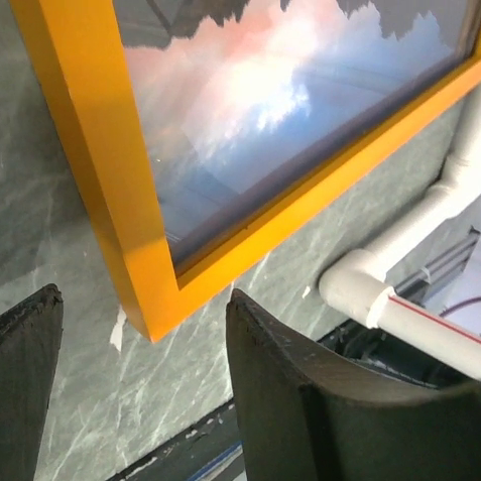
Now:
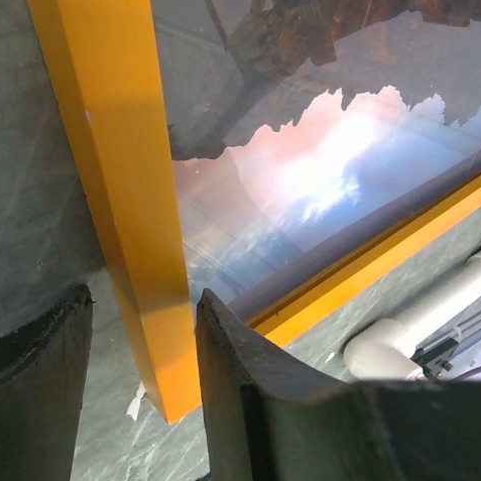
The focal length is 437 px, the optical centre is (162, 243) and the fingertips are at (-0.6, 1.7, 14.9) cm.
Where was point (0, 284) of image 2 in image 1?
out of view
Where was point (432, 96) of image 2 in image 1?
[366, 4]
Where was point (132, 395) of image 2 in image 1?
[113, 321]
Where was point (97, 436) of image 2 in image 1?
[82, 367]
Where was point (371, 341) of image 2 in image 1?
[344, 269]
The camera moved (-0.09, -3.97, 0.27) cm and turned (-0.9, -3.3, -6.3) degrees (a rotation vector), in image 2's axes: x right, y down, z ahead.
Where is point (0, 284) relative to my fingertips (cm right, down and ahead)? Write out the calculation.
Same point in image 1: out of view, so can't triangulate
Estimated depth ≈ 13.1 cm
Right of the camera = (x - centre x) · depth / focal length = (0 - 162) · 13.1 / 437 = -4.9 cm
Down from the camera = (y - centre y) · depth / focal length = (284 - 243) · 13.1 / 437 = 1.2 cm
Offset = (right, down, depth) - fingertips = (-4.9, 1.2, 13.1) - (-0.6, 1.7, 14.9) = (-4.3, -0.5, -1.8) cm
Between the fingers? maybe
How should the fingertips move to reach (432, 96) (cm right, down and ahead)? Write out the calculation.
Same point in image 1: (366, 4)
Lens distortion: small
Without the rotation = (366, 4) rotated by (0.9, 3.3, 6.3) degrees = (426, 14)
Shift in y = 14 - 96 = -82 px
Pixels from centre = 14 - 243 = -229 px
Depth = (focal length · move down - pixels from centre · move ahead) / shift = (437 · (-3.97) - (-229) · 0.27) / (-82) = (-1734.89 - (-61.83)) / (-82) = -1673.06 / (-82) = 20.4 cm
Right of the camera ≈ 12.8 cm
Down from the camera ≈ -7.0 cm
Offset = (right, down, depth) - fingertips = (12.8, -7.0, 20.4) - (-0.6, 1.7, 14.9) = (13.4, -8.7, 5.5) cm
Between the fingers? no
